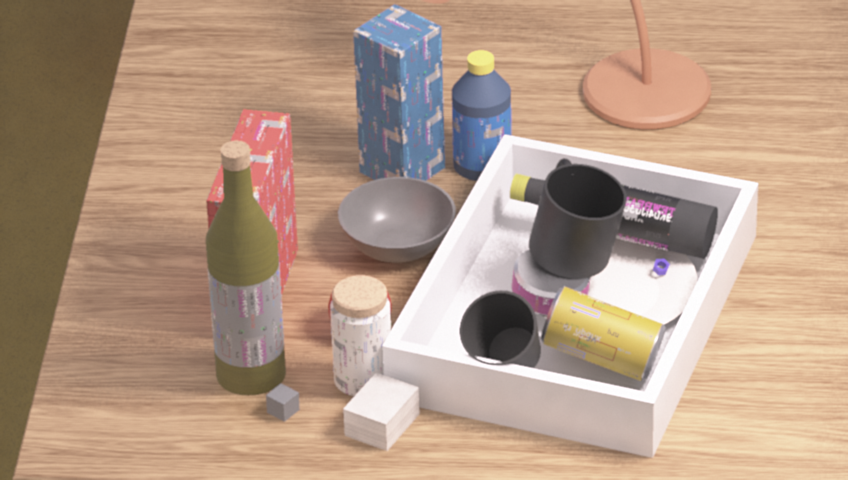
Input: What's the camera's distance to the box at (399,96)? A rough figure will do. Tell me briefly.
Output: Maybe 4.0 m.
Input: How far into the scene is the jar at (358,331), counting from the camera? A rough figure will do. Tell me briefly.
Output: About 3.7 m from the camera.
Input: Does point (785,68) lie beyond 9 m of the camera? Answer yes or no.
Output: No
